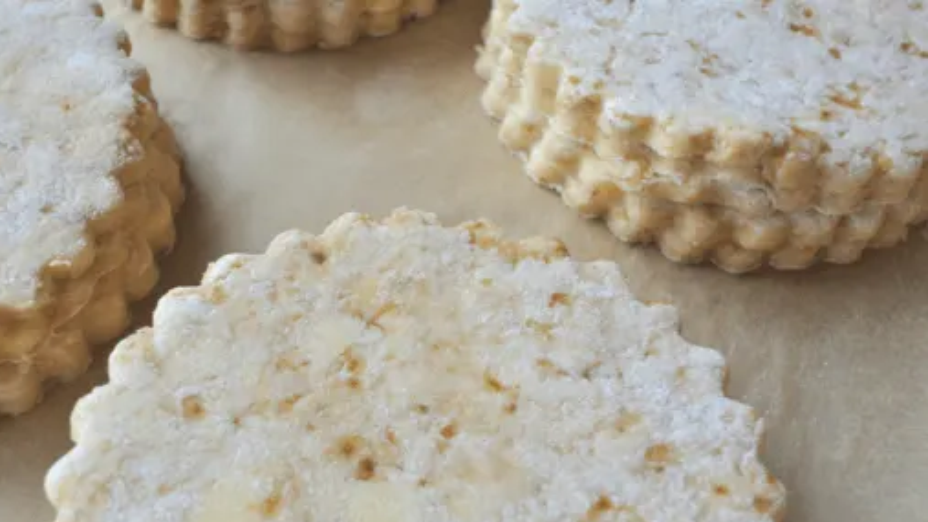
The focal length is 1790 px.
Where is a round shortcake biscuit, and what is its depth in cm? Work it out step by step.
Pixel: (412, 502)
Edge pixels: (50, 497), (780, 502)
Size in the image = √((780 − 50)² + (502 − 497)²) = 730 px
Physical size ≈ 6.8 cm
Distance from the camera = focal length × physical size / size in the image = 1790 × 6.8 / 730 = 16.7 cm
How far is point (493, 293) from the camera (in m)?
0.182
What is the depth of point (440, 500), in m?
0.168
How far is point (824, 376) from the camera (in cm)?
19.6
